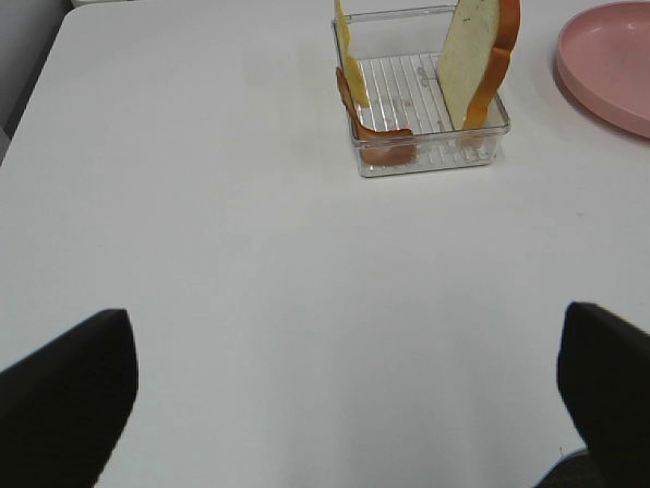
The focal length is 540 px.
Gripper vs the bread slice at (483, 30) in the camera picture: move up or move down to point straight at it? Tell me briefly.

Nudge it up.

Along the tool's pointing axis, how far past the tip is the bread slice at (483, 30)? Tell me briefly.

Around 36.5 cm forward.

Please say if the bread slice at (483, 30) is on the left or right of the tool. Tell me briefly.

Easy: right.

